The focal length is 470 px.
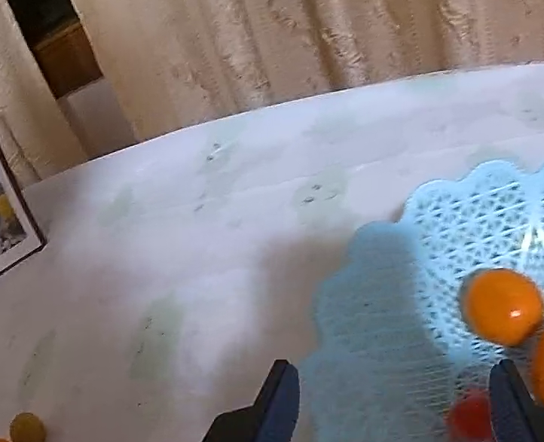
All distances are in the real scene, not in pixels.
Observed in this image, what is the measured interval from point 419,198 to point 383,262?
3.9 cm

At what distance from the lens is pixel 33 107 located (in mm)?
727

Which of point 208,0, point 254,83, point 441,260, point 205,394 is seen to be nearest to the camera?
point 441,260

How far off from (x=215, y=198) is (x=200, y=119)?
1.274 feet

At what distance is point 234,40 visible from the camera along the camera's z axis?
0.58 metres

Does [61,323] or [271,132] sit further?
[271,132]

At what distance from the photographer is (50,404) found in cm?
29.6

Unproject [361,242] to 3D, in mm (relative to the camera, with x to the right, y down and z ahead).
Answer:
(43, 10, 218)

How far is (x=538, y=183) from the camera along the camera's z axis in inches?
8.58

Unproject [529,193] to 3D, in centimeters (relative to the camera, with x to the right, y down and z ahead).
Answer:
(13.6, -1.7, 22.1)

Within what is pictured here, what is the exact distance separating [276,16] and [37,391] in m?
0.59

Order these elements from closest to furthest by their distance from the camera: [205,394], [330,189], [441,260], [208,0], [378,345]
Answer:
[378,345] → [441,260] → [205,394] → [330,189] → [208,0]

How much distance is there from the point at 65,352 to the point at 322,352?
0.793ft

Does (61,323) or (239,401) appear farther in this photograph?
(61,323)

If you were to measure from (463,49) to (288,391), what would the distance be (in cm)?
57.4

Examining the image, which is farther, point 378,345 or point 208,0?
point 208,0

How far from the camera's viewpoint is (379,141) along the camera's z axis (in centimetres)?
38.0

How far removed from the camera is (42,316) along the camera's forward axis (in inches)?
14.97

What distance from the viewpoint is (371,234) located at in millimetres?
220

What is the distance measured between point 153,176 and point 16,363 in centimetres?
23.4

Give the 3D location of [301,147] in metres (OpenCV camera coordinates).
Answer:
(0.026, -0.067, 0.417)

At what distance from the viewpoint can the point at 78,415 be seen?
0.28m

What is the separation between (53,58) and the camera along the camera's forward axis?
757 mm
